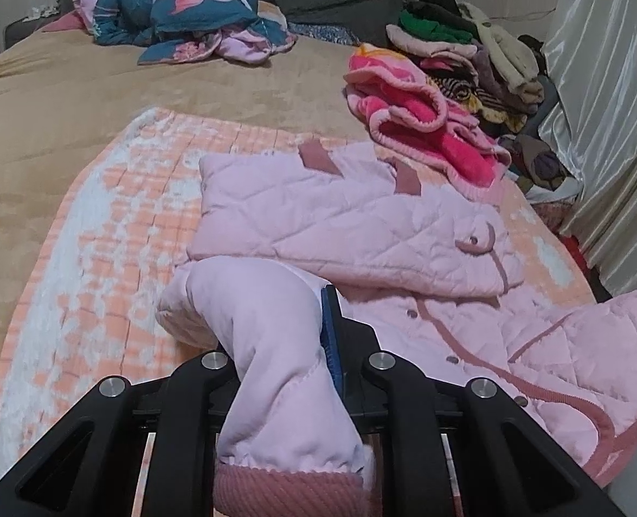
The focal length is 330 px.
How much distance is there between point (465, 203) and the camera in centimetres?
56.4

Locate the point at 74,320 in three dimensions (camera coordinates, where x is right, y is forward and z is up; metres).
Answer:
(-0.260, 0.287, -0.076)

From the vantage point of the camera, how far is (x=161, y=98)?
67.0 centimetres

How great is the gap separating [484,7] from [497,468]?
2703 mm

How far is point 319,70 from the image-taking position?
3.511 ft

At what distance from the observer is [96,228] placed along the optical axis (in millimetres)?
376

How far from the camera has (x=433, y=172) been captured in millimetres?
742

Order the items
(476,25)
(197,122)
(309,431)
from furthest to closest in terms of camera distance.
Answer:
(476,25) → (197,122) → (309,431)

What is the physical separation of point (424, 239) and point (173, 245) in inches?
13.07

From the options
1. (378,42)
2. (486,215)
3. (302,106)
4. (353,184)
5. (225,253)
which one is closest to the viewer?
(225,253)

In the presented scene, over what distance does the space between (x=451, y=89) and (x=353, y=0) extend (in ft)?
2.632

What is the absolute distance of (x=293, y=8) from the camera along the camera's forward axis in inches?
59.01

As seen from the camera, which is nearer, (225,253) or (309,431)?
(309,431)

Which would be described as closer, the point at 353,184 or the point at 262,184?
the point at 262,184

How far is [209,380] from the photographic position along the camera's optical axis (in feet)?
0.256

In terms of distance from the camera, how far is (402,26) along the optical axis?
1600mm

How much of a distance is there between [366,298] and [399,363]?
0.318m

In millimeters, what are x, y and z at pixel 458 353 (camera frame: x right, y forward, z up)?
(170, 371, -119)

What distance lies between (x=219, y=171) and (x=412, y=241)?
0.885 feet

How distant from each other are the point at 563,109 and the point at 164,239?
2138 millimetres

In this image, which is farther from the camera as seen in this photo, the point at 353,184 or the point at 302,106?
the point at 302,106

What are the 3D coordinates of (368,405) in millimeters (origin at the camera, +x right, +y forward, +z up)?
(13, 76, -36)

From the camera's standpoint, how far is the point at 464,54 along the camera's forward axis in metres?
1.398
